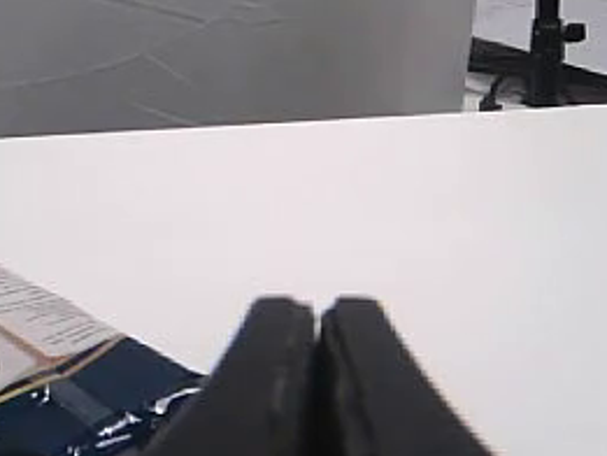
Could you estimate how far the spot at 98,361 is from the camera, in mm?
Its depth is about 466 mm.

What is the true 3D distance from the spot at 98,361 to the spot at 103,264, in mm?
Roughly 109 mm in a straight line.

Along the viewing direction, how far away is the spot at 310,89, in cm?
Somewhere near 108.9 cm.

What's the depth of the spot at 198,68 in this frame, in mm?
I'd estimate 1072 mm.

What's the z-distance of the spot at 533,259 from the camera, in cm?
55.5 cm, roughly.

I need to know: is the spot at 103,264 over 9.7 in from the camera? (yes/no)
yes

